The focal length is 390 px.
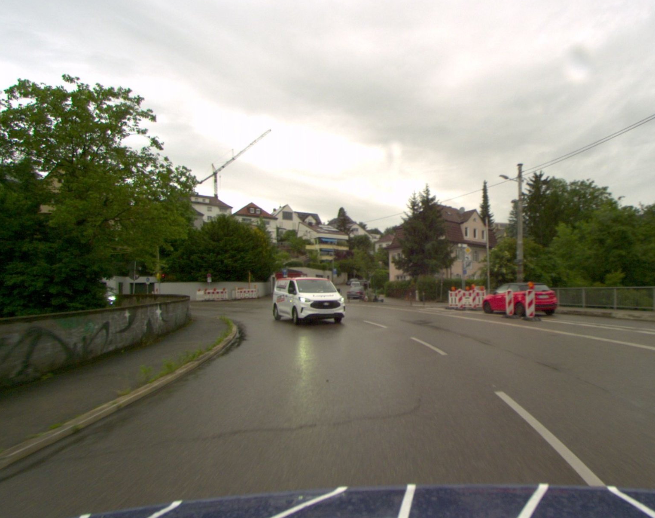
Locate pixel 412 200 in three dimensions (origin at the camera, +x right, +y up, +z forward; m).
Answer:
(9.87, 6.52, 43.32)

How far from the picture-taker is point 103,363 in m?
9.00

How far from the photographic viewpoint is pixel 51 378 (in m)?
7.40

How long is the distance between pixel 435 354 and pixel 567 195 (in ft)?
199

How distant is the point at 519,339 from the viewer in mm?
9654

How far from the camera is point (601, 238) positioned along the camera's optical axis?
31.7m

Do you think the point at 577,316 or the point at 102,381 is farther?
the point at 577,316

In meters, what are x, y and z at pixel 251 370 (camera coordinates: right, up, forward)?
(-1.43, -2.29, 8.35)

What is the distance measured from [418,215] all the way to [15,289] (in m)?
32.8

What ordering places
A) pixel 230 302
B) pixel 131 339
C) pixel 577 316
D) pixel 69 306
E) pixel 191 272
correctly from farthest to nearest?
pixel 191 272
pixel 230 302
pixel 69 306
pixel 577 316
pixel 131 339

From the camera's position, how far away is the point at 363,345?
10639 mm

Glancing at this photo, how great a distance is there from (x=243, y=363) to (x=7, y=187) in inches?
955

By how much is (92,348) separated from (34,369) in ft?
5.41

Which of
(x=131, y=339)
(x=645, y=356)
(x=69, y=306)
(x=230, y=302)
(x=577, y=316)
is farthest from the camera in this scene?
(x=230, y=302)

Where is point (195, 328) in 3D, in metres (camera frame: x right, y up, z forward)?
(-4.75, -2.67, 16.18)

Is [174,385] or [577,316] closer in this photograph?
[174,385]

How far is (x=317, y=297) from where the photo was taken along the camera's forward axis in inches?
633

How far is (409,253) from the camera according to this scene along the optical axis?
42589mm

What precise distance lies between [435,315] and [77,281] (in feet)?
65.7

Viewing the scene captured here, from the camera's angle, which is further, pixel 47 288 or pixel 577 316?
pixel 47 288

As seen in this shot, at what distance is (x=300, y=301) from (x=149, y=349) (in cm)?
598

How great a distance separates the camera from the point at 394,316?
19.0 m

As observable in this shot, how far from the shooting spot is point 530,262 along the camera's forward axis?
2797 centimetres
